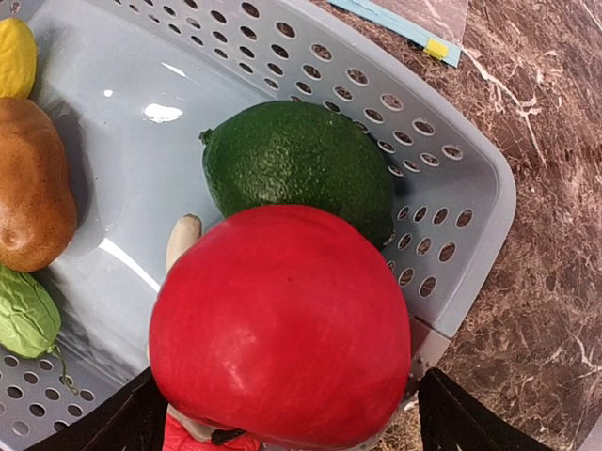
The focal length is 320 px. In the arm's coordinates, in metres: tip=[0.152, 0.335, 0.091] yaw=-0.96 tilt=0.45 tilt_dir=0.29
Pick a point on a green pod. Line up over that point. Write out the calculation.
Green pod: at (30, 317)
Going straight down, the gripper lands at: (293, 389)
Error right in the image ≈ -0.126 m
Error up in the image ≈ 0.007 m
Image right, in the arm's axes = (cos(yaw), sin(yaw)) = (cos(-0.96), sin(-0.96)) = (0.574, -0.819)
Image up, in the arm's axes = (-sin(yaw), cos(yaw)) = (0.819, 0.574)
Move = error right × image right + error up × image up = -0.126 × (0.574, -0.819) + 0.007 × (0.819, 0.574) = (-0.067, 0.107) m
New position = tip + move = (0.152, 0.335) + (-0.067, 0.107) = (0.085, 0.442) m
Distance to move = √((-0.067)² + 0.107²) = 0.126 m
Lined up to begin with (within 0.02 m)? 0.126 ≥ 0.02, so no
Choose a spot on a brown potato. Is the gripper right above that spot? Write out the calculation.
Brown potato: at (39, 211)
Going straight down, the gripper lands at: (293, 389)
Error right in the image ≈ -0.109 m
Error up in the image ≈ 0.058 m
Image right, in the arm's axes = (cos(yaw), sin(yaw)) = (cos(-0.96), sin(-0.96)) = (0.574, -0.819)
Image up, in the arm's axes = (-sin(yaw), cos(yaw)) = (0.819, 0.574)
Move = error right × image right + error up × image up = -0.109 × (0.574, -0.819) + 0.058 × (0.819, 0.574) = (-0.015, 0.123) m
New position = tip + move = (0.152, 0.335) + (-0.015, 0.123) = (0.137, 0.458) m
Distance to move = √((-0.015)² + 0.123²) = 0.124 m
Lined up (within 0.02 m)? 0.124 ≥ 0.02, so no
